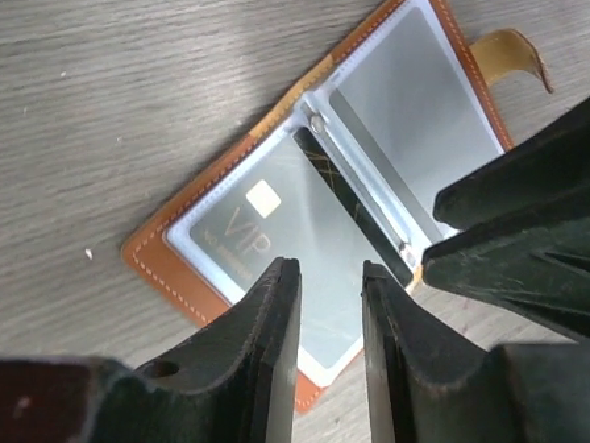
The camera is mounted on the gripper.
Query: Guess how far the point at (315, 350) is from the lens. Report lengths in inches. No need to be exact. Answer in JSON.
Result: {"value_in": 8}
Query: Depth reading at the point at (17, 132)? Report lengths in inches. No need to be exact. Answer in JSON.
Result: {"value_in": 6}
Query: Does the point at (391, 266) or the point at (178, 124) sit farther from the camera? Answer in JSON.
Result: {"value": "point at (391, 266)"}
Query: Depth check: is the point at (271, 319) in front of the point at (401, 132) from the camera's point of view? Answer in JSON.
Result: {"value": true}
